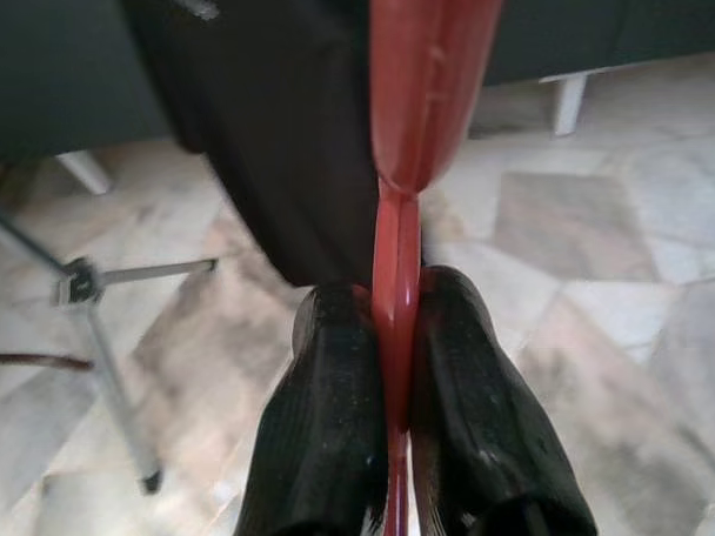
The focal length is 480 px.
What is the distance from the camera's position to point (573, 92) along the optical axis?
95.0 cm

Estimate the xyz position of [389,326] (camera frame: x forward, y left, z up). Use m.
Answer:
(0.079, -0.005, -0.010)

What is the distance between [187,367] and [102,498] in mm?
257

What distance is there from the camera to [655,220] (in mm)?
912

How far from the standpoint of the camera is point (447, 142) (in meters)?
0.069

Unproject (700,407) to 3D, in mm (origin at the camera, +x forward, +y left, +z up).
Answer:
(739, -529, -215)

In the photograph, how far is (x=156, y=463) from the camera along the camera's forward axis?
0.818 metres

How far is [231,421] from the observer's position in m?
0.849

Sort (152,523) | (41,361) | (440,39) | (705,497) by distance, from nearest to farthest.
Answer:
(440,39) → (705,497) → (152,523) → (41,361)

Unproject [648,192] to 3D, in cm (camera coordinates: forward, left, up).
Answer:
(94.2, -57.1, 14.9)

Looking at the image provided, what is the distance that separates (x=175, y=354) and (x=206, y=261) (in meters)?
0.200

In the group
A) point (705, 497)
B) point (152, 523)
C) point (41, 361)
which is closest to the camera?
point (705, 497)

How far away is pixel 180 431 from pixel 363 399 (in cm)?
89.8

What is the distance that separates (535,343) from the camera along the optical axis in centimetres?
83.0

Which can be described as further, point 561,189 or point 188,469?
point 561,189

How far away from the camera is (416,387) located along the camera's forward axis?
0.242 feet

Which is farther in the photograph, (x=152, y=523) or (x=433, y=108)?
(x=152, y=523)

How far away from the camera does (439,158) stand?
0.070m

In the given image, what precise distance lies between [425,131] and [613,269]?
0.930m

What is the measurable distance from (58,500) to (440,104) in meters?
1.029

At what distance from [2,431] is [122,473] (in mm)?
287

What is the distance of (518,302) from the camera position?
2.859 ft

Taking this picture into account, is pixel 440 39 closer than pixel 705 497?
Yes
